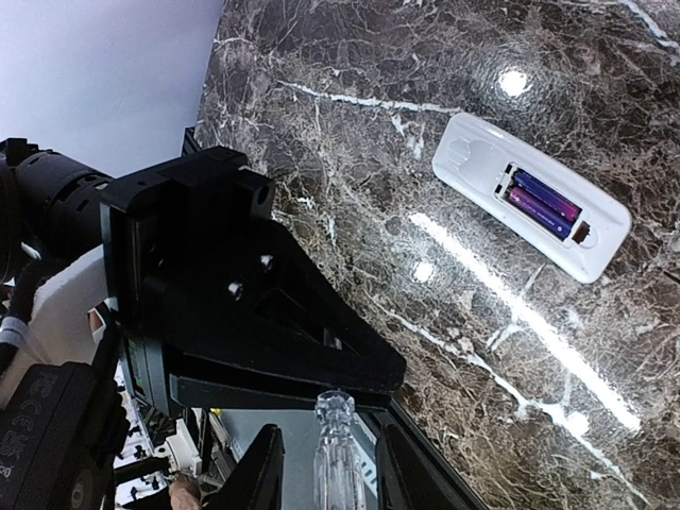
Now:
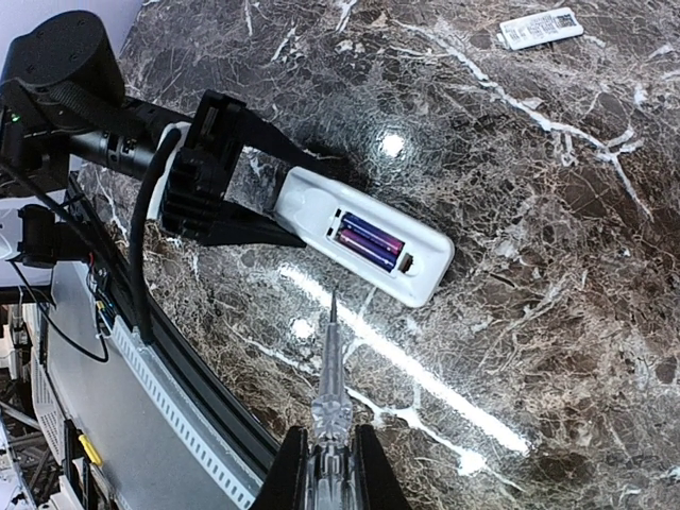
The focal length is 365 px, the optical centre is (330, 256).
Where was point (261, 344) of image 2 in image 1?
[405, 319]
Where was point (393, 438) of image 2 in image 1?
[534, 432]
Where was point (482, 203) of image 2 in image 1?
[662, 188]
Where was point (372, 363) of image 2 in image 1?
[525, 353]
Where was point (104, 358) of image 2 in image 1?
hidden
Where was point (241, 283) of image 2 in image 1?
[385, 252]
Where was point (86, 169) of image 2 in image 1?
[202, 127]
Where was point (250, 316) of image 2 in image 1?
[393, 287]
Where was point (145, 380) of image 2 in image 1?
hidden
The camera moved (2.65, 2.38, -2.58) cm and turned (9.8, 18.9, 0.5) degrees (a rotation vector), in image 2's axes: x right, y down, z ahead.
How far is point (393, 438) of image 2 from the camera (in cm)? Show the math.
In image 1: (534, 432)
Lens distortion: too large to triangulate
Depth by eye: about 24.5 cm
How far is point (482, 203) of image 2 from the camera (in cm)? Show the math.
In image 1: (662, 188)
Lens distortion: too large to triangulate
Depth by eye: about 21.4 cm
